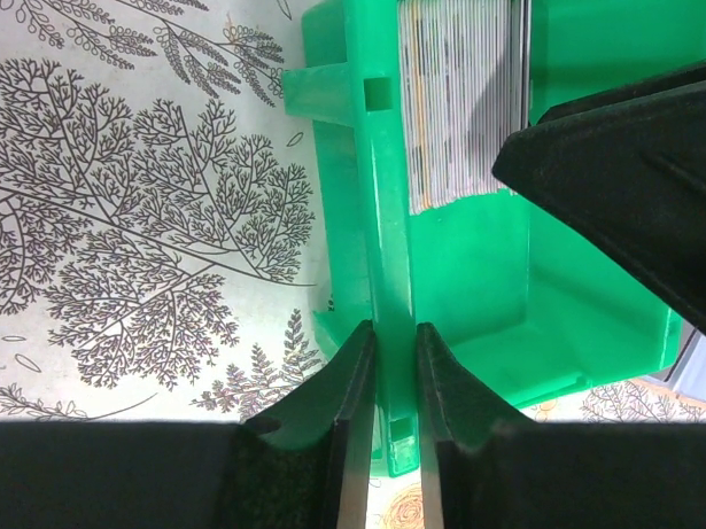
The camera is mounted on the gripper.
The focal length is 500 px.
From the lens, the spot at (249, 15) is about 16.5 cm away.
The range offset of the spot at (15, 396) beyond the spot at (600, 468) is 14.6 cm.
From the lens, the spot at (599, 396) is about 29.0 cm away.
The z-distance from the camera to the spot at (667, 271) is 10.4 cm.
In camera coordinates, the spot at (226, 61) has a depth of 16.6 cm.
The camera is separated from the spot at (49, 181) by 16.1 cm.
